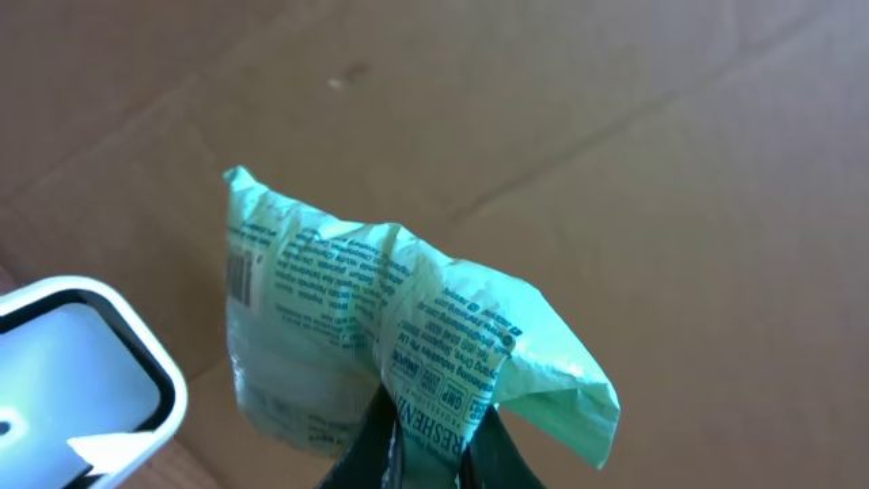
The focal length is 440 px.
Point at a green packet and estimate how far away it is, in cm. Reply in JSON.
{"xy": [360, 311], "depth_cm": 9.0}
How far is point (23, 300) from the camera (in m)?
0.181
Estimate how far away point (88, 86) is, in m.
0.239
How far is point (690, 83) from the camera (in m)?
0.236
